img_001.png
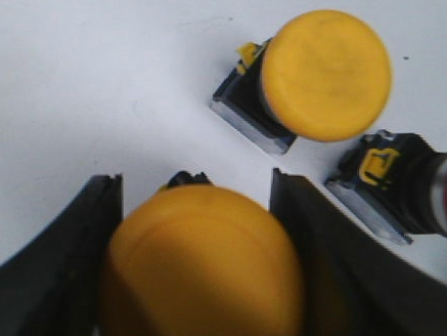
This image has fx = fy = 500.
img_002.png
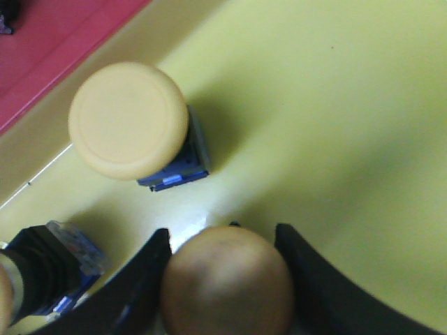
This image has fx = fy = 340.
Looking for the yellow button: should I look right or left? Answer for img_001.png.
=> Right.
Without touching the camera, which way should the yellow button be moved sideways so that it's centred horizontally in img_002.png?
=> Right.
